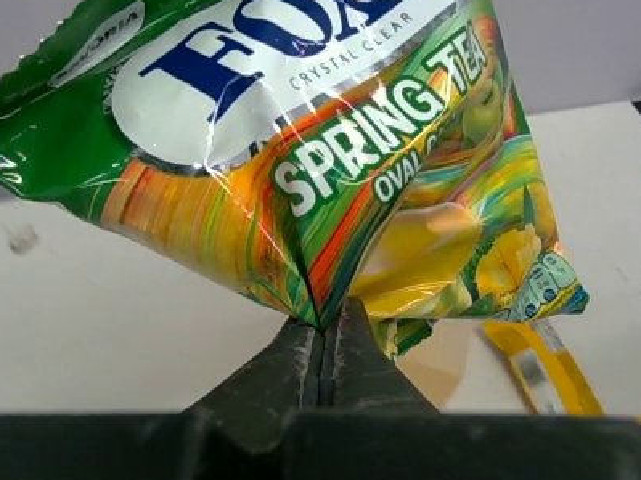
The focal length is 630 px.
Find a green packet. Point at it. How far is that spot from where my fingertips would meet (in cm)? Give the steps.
Where the fingertips would meet: pixel (334, 311), depth ≈ 14.9 cm
Green packet: pixel (278, 101), depth ≈ 11.7 cm
Ahead = object depth - fingertip depth = 11.7 - 14.9 = -3.2 cm
Right of the fingertips ≈ -0.9 cm
Down from the fingertips ≈ -4.2 cm
Straight-line distance = √(ahead² + right² + down²) = √((-3.2)² + (-0.9)² + (-4.2)²) = 5.4 cm
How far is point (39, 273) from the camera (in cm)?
55.8
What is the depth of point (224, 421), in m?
0.076
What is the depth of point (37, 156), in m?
0.114
